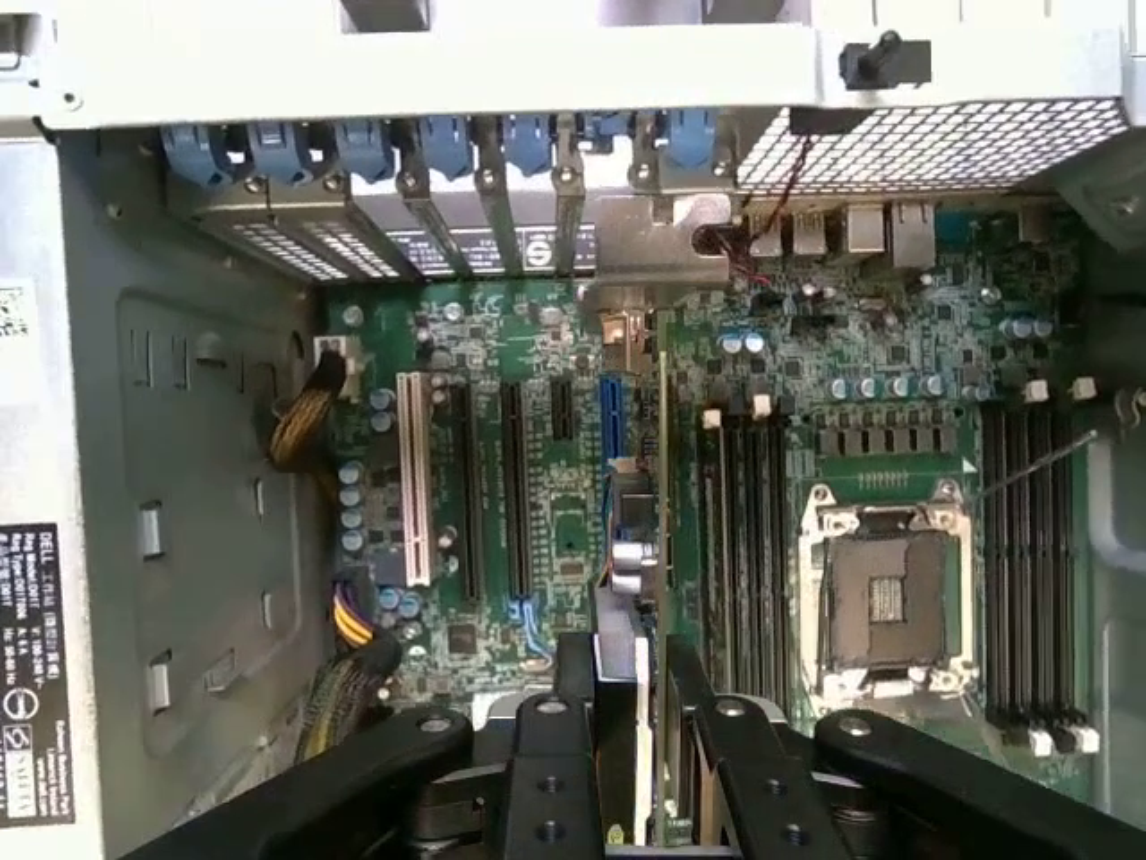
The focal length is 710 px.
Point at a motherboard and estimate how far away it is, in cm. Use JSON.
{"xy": [842, 402], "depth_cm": 29.8}
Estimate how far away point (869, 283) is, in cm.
29.6
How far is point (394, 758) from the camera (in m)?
0.091
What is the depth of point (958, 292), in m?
0.299
